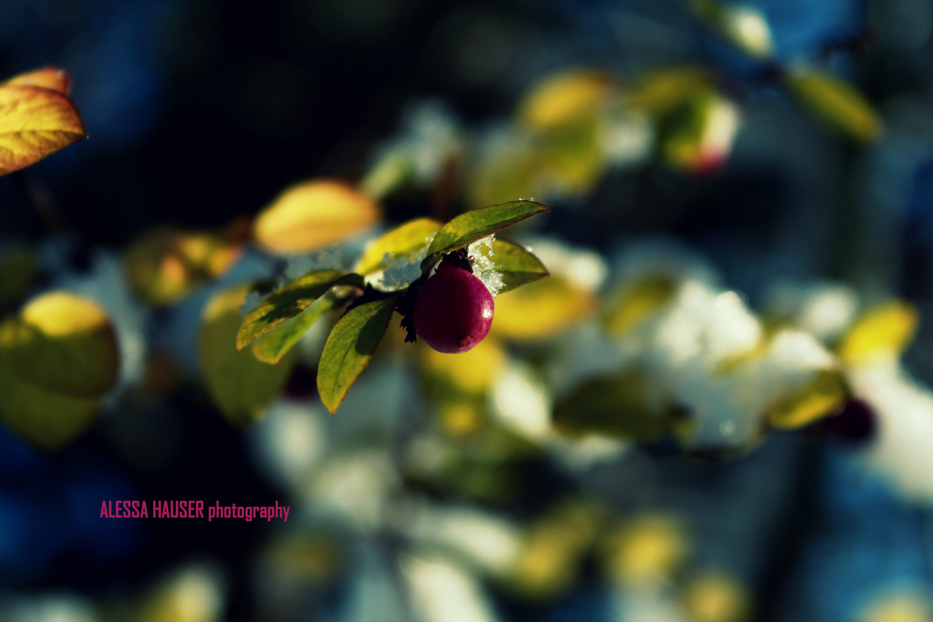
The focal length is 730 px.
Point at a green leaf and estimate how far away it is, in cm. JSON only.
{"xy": [235, 367], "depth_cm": 8.6}
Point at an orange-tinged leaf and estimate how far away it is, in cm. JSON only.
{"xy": [314, 216], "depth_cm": 9.7}
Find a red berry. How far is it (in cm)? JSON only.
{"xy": [452, 311], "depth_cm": 6.7}
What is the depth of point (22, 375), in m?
0.084
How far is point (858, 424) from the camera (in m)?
0.112
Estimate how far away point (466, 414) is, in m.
0.124
